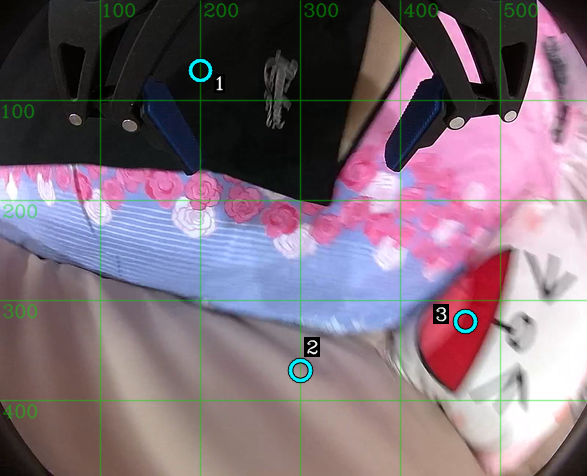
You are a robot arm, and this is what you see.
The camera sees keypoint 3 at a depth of 0.191 m.
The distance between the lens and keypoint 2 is 0.174 m.
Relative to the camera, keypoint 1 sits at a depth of 0.102 m.
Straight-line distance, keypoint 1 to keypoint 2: 0.240 m.
